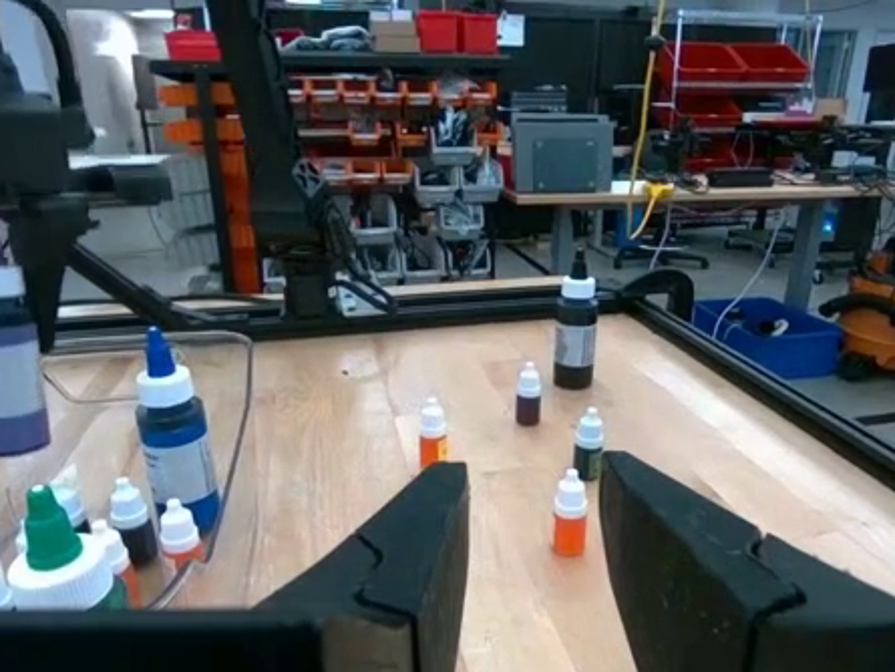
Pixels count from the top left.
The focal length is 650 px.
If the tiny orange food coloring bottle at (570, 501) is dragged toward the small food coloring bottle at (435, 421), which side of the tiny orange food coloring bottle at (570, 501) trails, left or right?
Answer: Right.
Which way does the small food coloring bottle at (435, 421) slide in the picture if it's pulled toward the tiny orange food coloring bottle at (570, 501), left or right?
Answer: Right.
